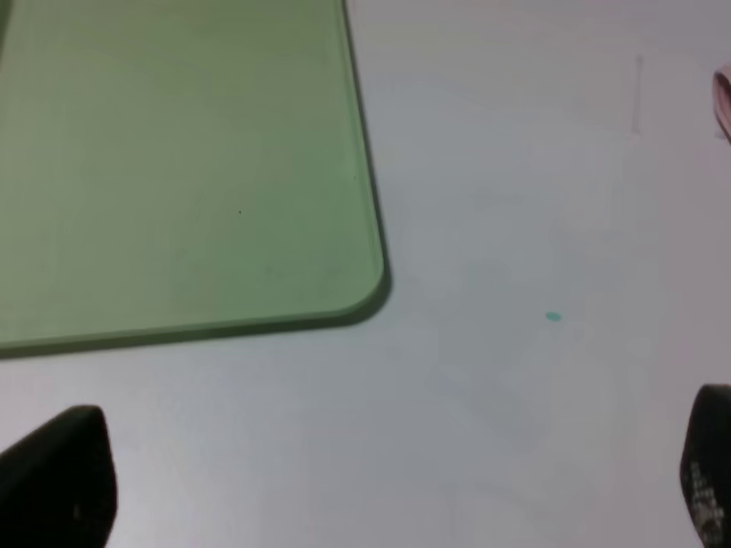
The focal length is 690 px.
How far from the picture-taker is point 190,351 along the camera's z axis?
393 millimetres

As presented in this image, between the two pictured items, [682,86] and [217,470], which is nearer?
[217,470]

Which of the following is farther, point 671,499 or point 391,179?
point 391,179

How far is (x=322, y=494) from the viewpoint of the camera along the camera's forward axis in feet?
1.14

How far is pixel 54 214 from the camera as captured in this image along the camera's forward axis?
44.3cm

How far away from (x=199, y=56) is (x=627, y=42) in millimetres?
328

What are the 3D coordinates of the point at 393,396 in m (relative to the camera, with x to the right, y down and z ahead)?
(0.016, 0.068, 0.378)

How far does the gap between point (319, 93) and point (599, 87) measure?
0.20 metres

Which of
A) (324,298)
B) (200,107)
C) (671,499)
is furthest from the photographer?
(200,107)

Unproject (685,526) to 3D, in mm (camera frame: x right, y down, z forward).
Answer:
(156, 125, 341)

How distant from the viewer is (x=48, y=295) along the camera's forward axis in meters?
0.41

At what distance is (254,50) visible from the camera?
53.2cm

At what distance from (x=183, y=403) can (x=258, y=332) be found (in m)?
0.06

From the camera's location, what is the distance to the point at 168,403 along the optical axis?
1.232ft

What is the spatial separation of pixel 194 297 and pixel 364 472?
0.470ft

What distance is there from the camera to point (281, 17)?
554 mm

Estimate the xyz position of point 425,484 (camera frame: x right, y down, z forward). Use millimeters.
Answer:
(31, 108, 352)

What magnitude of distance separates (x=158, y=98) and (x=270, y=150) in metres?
0.10

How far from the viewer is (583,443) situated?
1.194 ft

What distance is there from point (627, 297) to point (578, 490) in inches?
4.86

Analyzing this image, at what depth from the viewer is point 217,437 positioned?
0.36m

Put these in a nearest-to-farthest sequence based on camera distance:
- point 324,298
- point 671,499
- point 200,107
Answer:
point 671,499
point 324,298
point 200,107

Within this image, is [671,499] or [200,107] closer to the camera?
[671,499]
